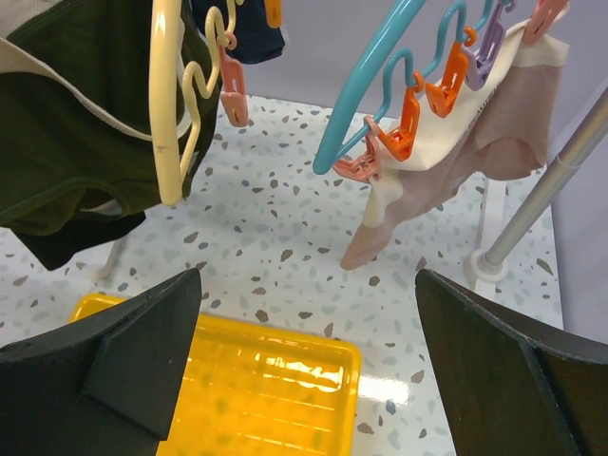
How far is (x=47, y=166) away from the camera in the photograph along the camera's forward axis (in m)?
0.260

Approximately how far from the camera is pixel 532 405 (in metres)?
0.072

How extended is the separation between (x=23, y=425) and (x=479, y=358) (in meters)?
0.096

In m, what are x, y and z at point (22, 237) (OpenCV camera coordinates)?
(-0.255, 0.004, 0.325)

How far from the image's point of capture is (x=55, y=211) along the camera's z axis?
0.302 m

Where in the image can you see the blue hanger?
(353, 89)

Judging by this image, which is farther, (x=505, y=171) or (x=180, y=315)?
(x=505, y=171)

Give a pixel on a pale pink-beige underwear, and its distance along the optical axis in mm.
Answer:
(475,142), 416 mm

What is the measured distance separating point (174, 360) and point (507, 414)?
0.096 meters

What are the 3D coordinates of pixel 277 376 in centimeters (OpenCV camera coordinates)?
(-4.5, 19.0, 49.7)

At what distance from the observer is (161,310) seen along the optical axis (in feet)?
0.362

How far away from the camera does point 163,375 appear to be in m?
0.112

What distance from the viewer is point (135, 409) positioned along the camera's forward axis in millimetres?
94

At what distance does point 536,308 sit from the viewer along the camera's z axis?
1.794 feet

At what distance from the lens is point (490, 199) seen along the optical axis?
61.9cm

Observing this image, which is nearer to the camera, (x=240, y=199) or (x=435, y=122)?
(x=435, y=122)

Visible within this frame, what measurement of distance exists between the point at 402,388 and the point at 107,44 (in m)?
0.492

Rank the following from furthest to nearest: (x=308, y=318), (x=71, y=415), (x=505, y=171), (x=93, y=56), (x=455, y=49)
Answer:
(x=308, y=318), (x=505, y=171), (x=93, y=56), (x=455, y=49), (x=71, y=415)

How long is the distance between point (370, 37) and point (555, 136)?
1.275ft
